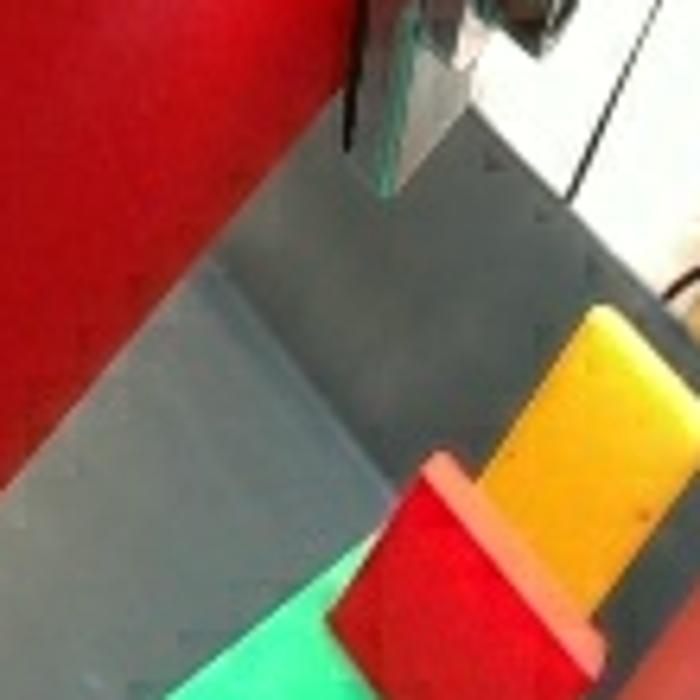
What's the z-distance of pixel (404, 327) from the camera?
560 mm

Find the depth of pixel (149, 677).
333 mm

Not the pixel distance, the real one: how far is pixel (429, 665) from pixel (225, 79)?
228 mm

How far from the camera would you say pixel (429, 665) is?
312 mm

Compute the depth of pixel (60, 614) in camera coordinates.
320 mm

